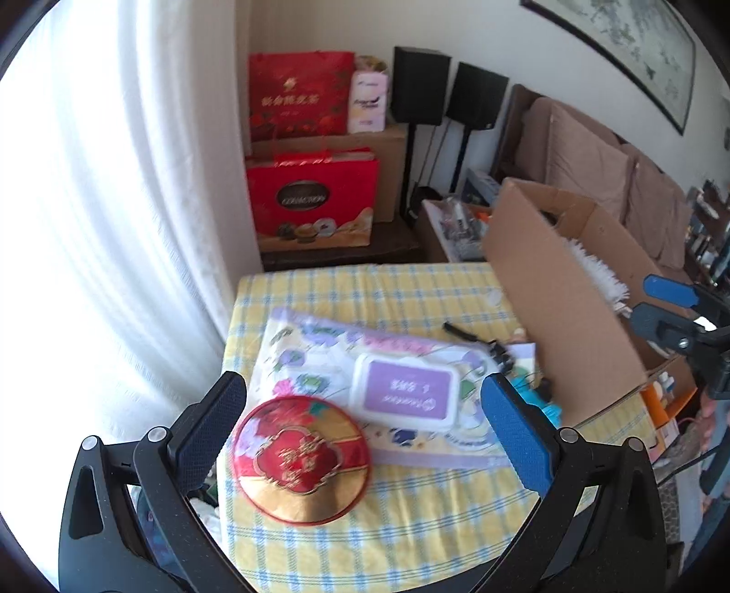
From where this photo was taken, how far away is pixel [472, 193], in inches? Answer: 41.4 inches
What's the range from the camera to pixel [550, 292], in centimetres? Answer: 29.1 centimetres
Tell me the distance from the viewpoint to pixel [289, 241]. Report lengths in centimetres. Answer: 66.2 centimetres
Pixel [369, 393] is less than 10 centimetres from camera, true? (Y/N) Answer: N
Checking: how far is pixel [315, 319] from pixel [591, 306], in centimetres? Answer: 30.5 centimetres
